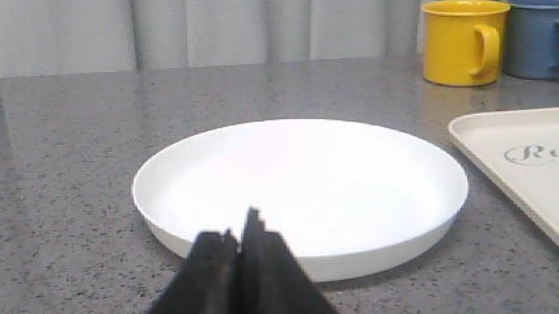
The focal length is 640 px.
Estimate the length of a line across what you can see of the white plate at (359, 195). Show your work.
Real span ≈ 17.1 cm
Edges: (134, 200), (464, 200)
Apparent span = 464 - 134 = 330 px
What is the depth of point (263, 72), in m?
0.68
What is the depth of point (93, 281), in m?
0.31
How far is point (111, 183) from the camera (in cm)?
41.7
